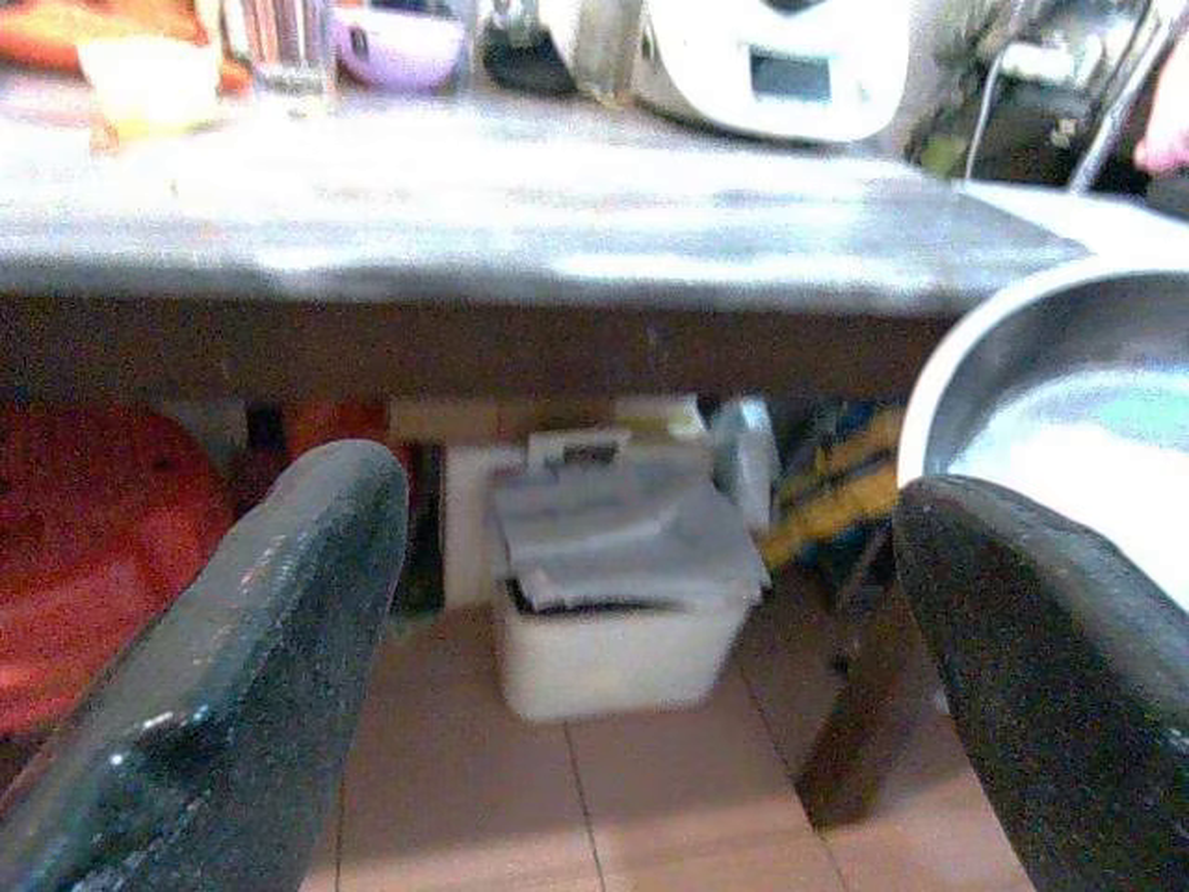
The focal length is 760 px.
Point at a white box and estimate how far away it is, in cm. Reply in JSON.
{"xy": [567, 664], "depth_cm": 89.4}
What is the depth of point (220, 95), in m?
0.598
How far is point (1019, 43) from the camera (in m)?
0.844
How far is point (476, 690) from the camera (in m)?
0.990
